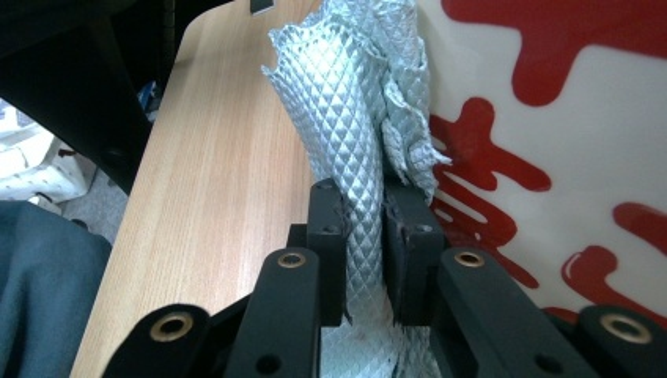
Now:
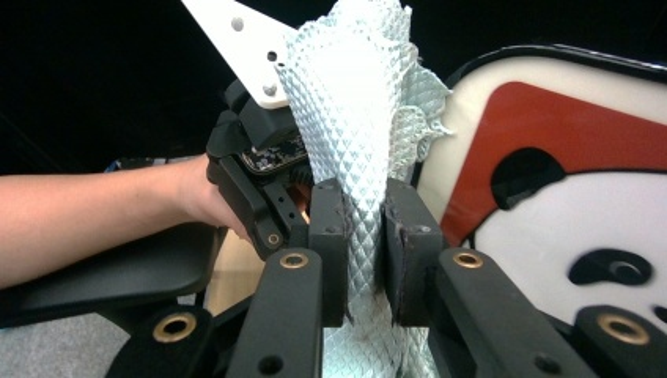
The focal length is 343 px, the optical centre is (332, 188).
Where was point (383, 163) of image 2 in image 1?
moved
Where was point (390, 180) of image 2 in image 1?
moved
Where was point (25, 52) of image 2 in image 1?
out of view
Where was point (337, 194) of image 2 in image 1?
moved
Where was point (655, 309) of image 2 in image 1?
out of view
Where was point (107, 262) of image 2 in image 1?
out of view
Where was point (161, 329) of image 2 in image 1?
on the gripper
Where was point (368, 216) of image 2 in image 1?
moved
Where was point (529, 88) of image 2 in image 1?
out of view
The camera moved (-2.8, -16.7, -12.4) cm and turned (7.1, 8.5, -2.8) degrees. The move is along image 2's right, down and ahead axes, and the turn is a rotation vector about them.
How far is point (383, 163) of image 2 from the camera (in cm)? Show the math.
Same point in image 1: it moved, so can't triangulate
Estimated depth ≈ 8.8 cm
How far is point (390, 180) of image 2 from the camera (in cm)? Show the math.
Same point in image 1: it moved, so can't triangulate
Estimated depth ≈ 9.8 cm
